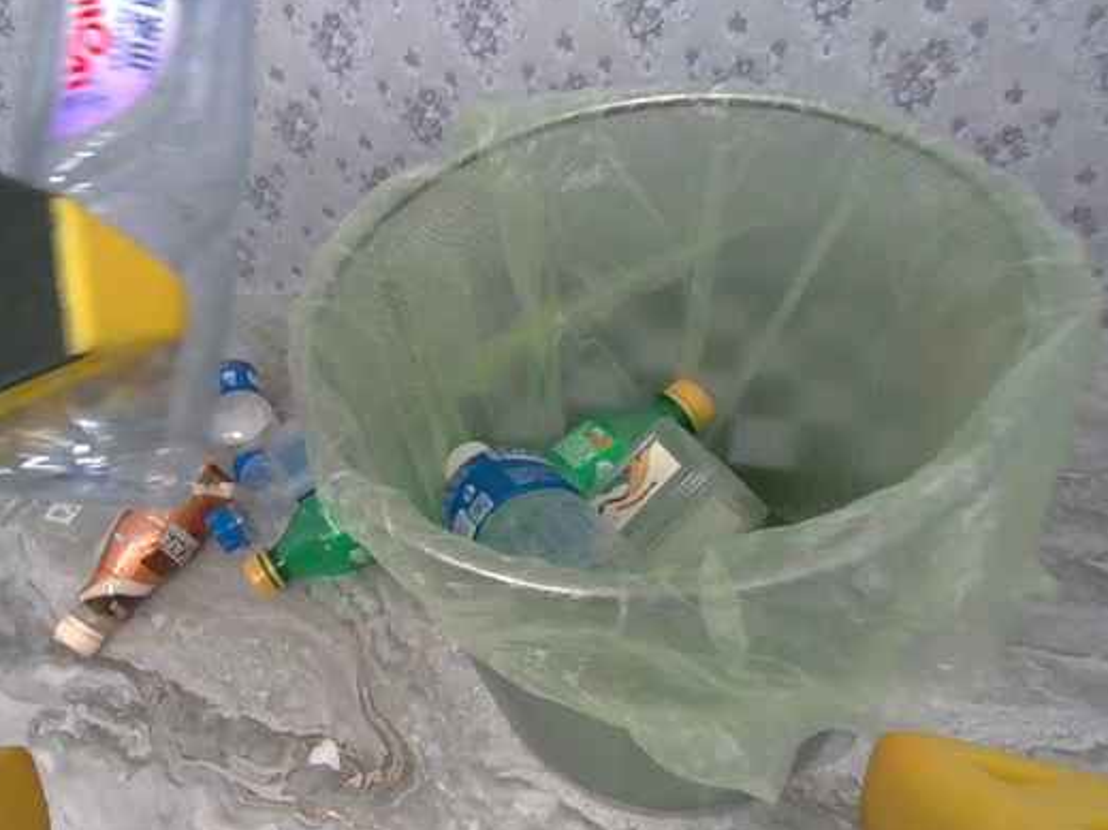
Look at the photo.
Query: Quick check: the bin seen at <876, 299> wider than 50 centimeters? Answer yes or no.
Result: No.
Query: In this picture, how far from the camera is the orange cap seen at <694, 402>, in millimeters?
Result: Estimated at 473 millimeters.
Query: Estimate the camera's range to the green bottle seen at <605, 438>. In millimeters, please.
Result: About 456 millimeters.
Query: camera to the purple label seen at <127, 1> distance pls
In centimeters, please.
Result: 20.7 centimeters from the camera.
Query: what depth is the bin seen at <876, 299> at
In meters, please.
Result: About 0.361 meters from the camera.
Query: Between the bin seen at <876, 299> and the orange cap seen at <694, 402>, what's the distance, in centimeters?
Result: About 12.7 centimeters, straight-line.
